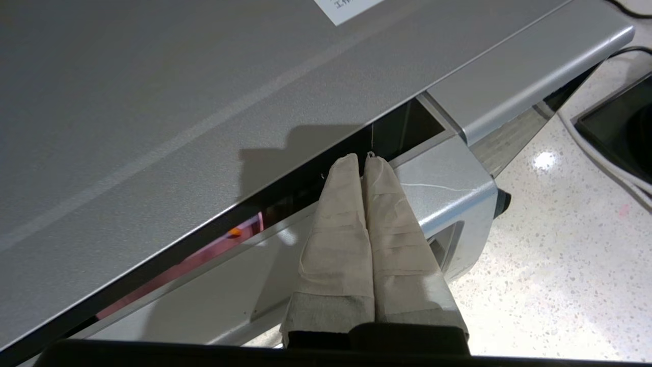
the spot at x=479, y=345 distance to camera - 33.5 cm
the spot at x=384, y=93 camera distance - 12.9 cm
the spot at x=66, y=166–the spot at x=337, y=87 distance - 12.3 cm
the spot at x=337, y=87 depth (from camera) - 13.4 cm
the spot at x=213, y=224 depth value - 12.7 cm
